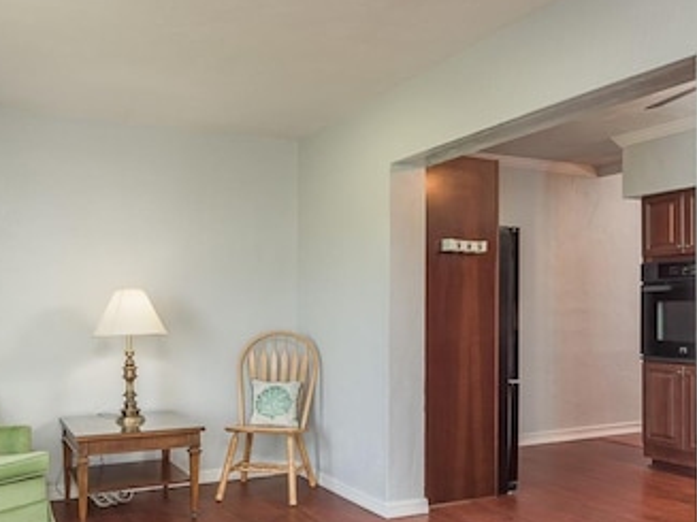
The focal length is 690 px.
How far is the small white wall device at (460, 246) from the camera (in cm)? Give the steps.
Opposite edges: (439, 245), (487, 247)
Actual span ≈ 30.5 cm
Span in pixels = √((487 - 439)² + (247 - 245)²) = 48 px
Depth = focal length × actual span / span in pixels = 690 × 30.5 / 48 = 438.4 cm
